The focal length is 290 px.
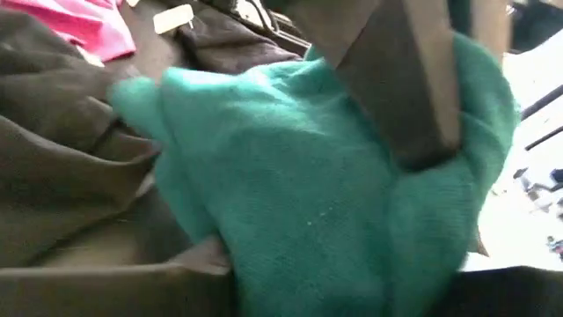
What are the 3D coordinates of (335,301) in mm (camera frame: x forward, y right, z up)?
(68, 12, -34)

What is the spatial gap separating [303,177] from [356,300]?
0.107ft

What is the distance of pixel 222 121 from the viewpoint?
0.088 metres

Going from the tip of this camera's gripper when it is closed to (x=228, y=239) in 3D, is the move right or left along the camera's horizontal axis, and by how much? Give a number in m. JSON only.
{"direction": "left", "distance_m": 0.024}

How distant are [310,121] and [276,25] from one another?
16.16 inches

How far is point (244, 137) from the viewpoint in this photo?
8.3 centimetres

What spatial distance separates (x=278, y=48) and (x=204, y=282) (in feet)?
1.233

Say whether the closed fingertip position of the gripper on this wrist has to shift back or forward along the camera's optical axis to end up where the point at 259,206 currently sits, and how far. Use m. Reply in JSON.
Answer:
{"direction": "back", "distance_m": 0.030}

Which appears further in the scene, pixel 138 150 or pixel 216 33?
pixel 216 33

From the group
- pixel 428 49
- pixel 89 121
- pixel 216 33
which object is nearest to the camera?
pixel 428 49

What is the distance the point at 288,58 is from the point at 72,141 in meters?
0.279

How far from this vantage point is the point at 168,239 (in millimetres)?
210

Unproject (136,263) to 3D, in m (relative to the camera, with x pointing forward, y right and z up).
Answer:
(0.192, -0.100, -0.070)

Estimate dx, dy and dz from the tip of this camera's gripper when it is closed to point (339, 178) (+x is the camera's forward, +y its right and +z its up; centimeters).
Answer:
(-3.4, 0.4, 1.4)

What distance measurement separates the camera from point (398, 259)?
0.067 metres

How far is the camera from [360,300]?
68 mm

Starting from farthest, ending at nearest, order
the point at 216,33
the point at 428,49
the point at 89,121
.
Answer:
the point at 216,33
the point at 89,121
the point at 428,49

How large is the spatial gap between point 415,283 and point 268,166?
0.046 metres

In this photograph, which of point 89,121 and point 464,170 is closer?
point 464,170

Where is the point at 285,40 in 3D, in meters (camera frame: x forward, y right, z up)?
(0.434, 0.001, 0.181)

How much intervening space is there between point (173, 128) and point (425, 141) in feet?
0.257

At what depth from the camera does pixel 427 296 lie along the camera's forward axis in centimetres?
6.0

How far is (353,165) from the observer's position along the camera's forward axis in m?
0.075

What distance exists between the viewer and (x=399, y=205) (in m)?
0.069

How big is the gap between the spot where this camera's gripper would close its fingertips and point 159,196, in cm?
15.8

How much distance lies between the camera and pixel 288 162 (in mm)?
79

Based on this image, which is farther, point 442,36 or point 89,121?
point 89,121
